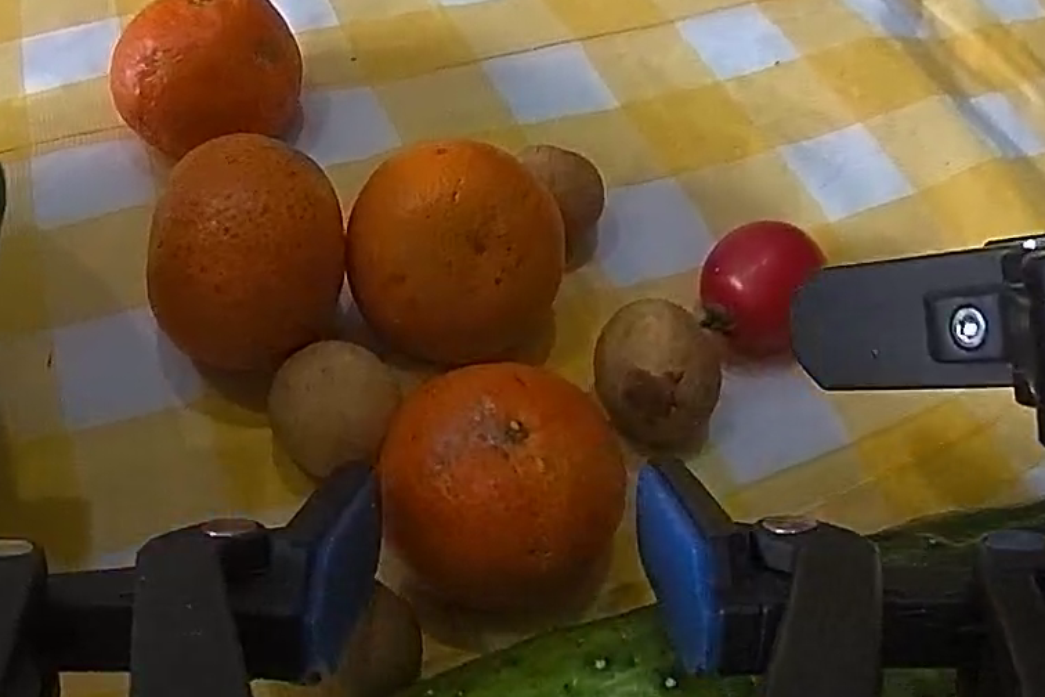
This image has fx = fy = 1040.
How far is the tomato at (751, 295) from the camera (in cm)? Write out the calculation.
Actual size ≈ 2.9 cm
Edges: (732, 346), (779, 222)
Size in the image = √((779 - 732)² + (346 - 222)²) = 133 px
Distance = focal length × actual size / size in the image = 1040 × 2.9 / 133 = 22.7 cm
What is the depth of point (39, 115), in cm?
25.7
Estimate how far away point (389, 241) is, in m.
0.20
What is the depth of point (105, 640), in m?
0.09
